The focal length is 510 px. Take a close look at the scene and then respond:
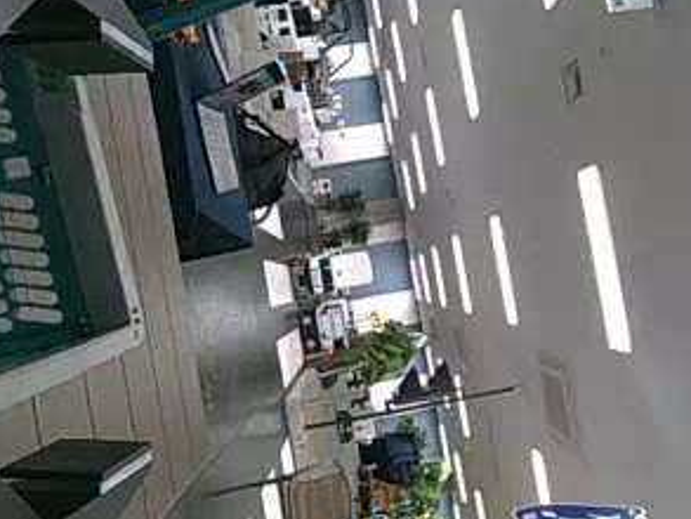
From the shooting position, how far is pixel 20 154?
1.126 ft

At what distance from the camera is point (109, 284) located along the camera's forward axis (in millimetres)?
359

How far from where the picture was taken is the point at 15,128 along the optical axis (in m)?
0.343

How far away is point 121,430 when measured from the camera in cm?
63.0

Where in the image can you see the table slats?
(147,196)

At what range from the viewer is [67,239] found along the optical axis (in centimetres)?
35.7

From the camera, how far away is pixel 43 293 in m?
0.359
